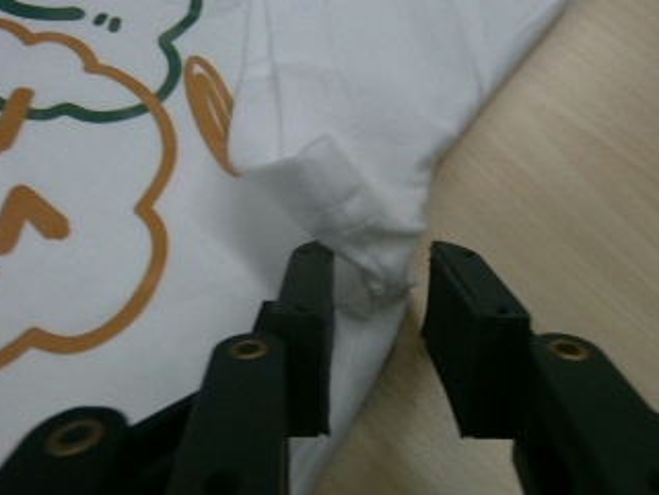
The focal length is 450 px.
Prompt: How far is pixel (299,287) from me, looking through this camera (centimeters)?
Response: 7.7 cm.

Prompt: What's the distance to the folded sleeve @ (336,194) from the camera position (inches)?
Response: 3.5 in.

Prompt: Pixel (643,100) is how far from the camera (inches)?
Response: 6.4 in.

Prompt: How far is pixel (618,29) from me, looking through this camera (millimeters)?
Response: 177 mm.

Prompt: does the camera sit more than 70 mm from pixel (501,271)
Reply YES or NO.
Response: YES.

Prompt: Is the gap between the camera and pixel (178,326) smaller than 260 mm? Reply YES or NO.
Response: YES.

